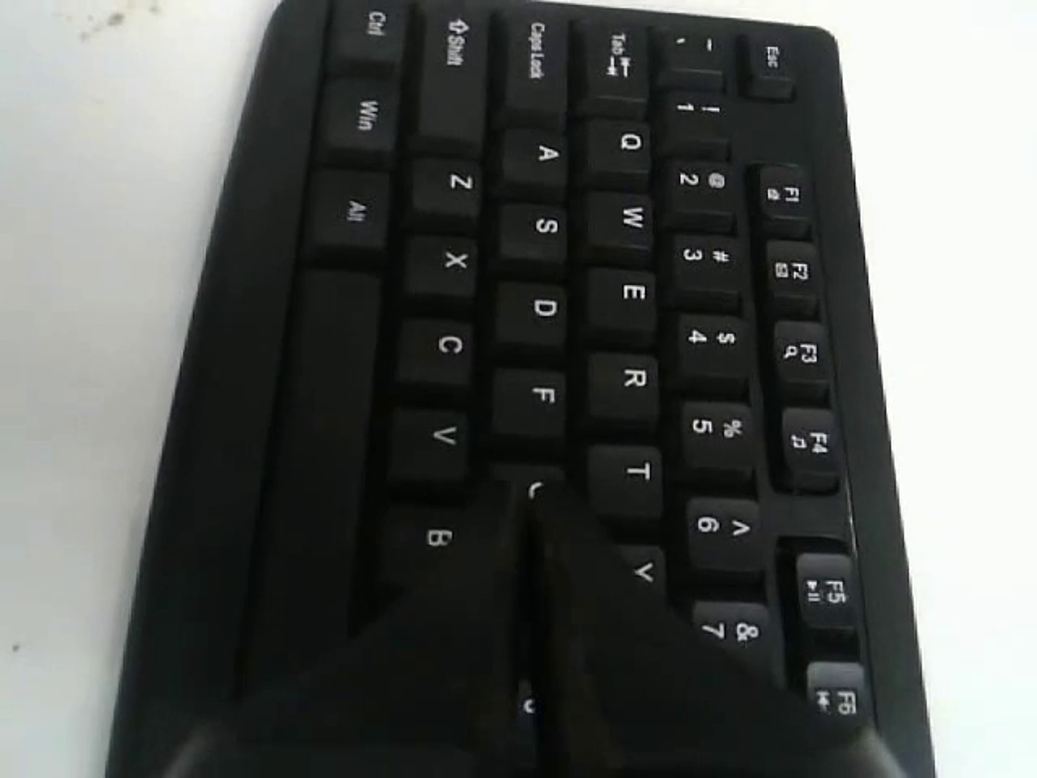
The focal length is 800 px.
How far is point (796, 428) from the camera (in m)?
0.162
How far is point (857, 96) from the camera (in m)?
0.223
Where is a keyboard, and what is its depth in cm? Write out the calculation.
Pixel: (535, 243)
Edge pixels: (178, 389), (879, 387)
Size in pixels = √((879 - 178)² + (389 - 387)²) = 701 px
True size ≈ 14.5 cm
Depth = focal length · true size / size in pixels = 800 · 14.5 / 701 = 16.5 cm
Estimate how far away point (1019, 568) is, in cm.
18.1
